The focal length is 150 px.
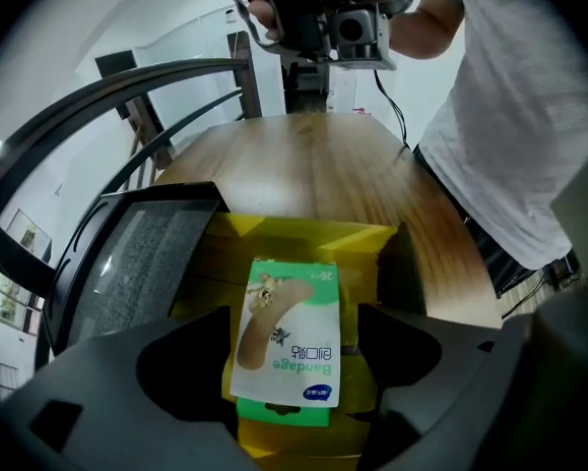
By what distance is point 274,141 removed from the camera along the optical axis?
1.186 ft

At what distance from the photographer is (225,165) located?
0.317m

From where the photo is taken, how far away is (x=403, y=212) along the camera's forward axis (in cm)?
20.4

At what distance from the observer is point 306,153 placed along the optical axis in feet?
1.036

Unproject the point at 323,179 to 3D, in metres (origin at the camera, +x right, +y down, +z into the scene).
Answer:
(0.052, -0.099, 0.258)

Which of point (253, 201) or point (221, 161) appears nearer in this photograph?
point (253, 201)

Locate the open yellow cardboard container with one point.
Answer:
(306,238)

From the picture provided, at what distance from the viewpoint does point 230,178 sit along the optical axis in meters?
0.285

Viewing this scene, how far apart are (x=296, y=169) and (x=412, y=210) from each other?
0.218 meters

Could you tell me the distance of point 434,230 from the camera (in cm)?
18.1

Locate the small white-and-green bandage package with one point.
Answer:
[286,331]

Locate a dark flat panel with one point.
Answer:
[139, 259]

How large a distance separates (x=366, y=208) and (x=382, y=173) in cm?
11.0

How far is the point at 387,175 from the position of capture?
0.256 metres

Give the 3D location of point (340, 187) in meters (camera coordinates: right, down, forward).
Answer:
(0.078, -0.080, 0.244)

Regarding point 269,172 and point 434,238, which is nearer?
point 434,238

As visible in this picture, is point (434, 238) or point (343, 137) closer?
point (434, 238)

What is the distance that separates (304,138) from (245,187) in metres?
0.224

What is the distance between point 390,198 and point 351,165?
0.107 m

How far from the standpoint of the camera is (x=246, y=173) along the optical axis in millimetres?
289
